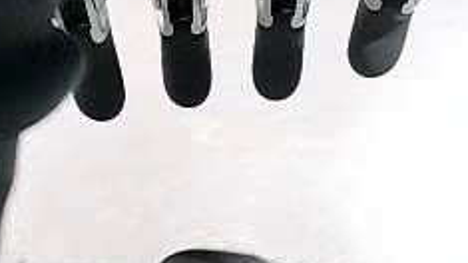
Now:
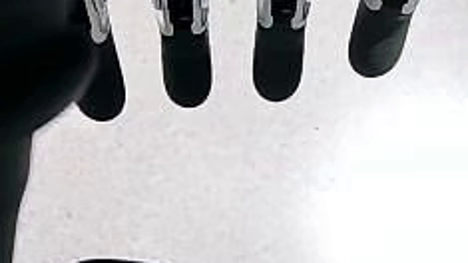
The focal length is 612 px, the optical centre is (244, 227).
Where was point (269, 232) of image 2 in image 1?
[374, 224]
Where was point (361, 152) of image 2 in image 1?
out of view
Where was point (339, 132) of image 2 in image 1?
[450, 120]
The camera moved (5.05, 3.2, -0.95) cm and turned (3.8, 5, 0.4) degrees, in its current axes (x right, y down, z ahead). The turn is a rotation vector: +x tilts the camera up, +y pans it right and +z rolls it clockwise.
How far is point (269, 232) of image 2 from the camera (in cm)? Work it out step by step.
In image 1: (374, 224)
Lens distortion: small
With the camera's turn undone = (374, 224) rotated by (-3.8, -5, -0.4) degrees = (319, 264)
Disparity in x = 319 - 269 = 50 px
Pixels from centre = 319 - 244 = 75 px
Depth = (focal length * move right - pixels from centre * move ahead) / disparity = (612 * 5.05 - 75 * (-0.95)) / 50 = (3090.6 - (-71.25)) / 50 = 3161.85 / 50 = 63.2 cm
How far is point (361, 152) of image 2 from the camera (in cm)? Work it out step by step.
In image 1: out of view, so can't triangulate
Depth ~ 64.1 cm
